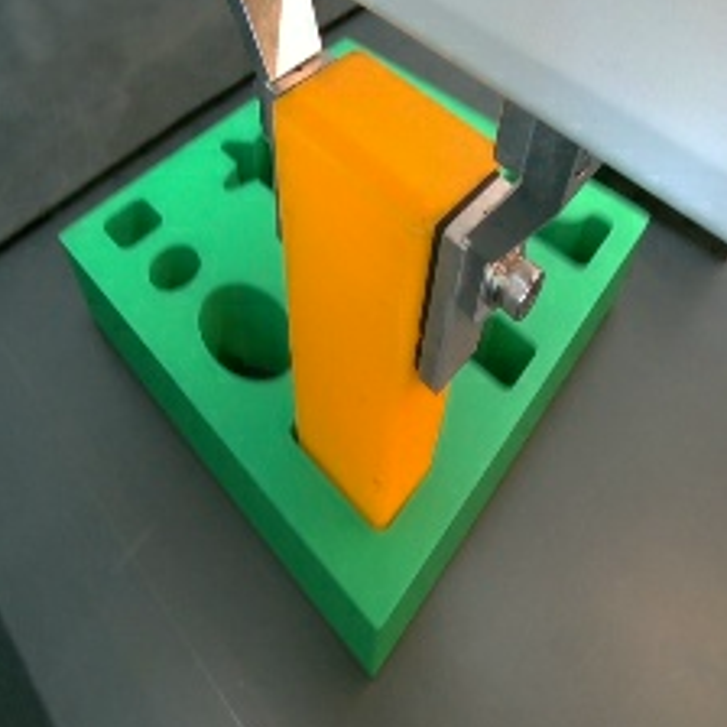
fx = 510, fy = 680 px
How far is the spot at pixel (x=105, y=527) from me, looking through this camera?
[1] 24 cm
[2] 42 cm

1

Find the depth of the spot at pixel (x=342, y=634).
[1] 21 cm
[2] 36 cm

1

If I'm looking through this camera, how far away is the spot at pixel (x=53, y=400)?
[1] 9 cm
[2] 16 cm
[3] 27 cm

3

Which has the larger depth value, the spot at pixel (x=319, y=199) or the spot at pixel (x=322, y=692)?
[1] the spot at pixel (x=322, y=692)
[2] the spot at pixel (x=319, y=199)

1

Distance from camera to the spot at pixel (x=611, y=407) minus distance to the spot at pixel (x=322, y=608): what is it?
[1] 7 cm
[2] 13 cm

1

distance from the spot at pixel (x=105, y=527) to the spot at pixel (x=53, y=400)?
[1] 7 cm
[2] 2 cm
[3] 4 cm
[4] 1 cm

1

